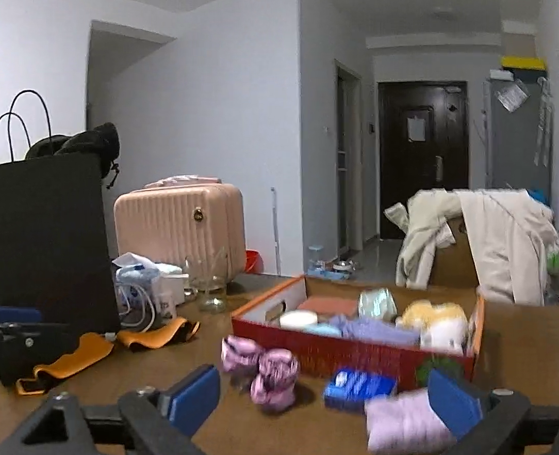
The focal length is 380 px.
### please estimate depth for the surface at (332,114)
3.60 m.

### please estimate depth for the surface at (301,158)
3.06 m.

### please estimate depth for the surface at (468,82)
4.13 m.

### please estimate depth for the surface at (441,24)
3.68 m.

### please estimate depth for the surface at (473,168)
4.27 m.

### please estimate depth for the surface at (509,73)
2.51 m.

